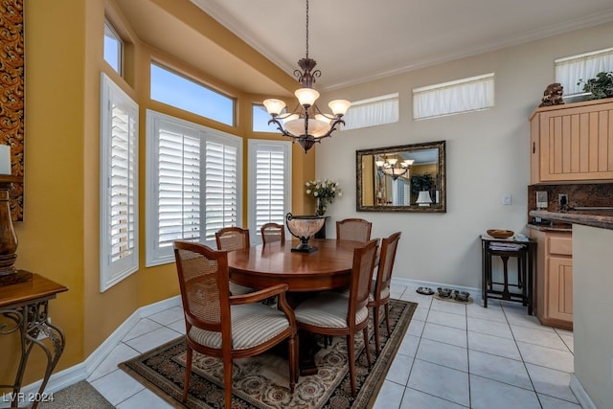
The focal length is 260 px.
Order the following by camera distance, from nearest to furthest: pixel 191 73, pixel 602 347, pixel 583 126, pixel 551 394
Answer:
pixel 602 347 → pixel 551 394 → pixel 583 126 → pixel 191 73

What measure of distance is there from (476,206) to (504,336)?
5.43ft

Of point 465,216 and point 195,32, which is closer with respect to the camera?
point 195,32

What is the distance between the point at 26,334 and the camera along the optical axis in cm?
132

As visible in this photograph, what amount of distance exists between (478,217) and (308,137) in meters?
2.57

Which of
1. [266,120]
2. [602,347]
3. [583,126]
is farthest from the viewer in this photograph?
[266,120]

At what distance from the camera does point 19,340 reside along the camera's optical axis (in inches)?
64.9

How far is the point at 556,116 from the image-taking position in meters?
2.74

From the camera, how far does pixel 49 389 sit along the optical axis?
1691mm

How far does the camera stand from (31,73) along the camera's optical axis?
65.3 inches

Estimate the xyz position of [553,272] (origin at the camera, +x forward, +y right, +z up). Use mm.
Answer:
(2574, 2442, -673)

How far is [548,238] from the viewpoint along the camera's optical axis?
260 centimetres

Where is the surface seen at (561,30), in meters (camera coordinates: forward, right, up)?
(3.03, 2.98, 2.03)

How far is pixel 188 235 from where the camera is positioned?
3.27 meters

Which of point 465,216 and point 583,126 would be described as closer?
point 583,126

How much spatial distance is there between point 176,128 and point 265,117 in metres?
1.61

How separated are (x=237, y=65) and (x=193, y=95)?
0.71 meters

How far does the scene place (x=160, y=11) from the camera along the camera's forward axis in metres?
2.42

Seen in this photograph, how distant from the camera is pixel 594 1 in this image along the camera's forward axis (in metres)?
2.67

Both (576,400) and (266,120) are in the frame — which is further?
(266,120)

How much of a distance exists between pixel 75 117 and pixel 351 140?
11.7ft

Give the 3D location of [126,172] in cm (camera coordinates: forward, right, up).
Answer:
(245, -169, 30)

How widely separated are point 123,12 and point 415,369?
156 inches
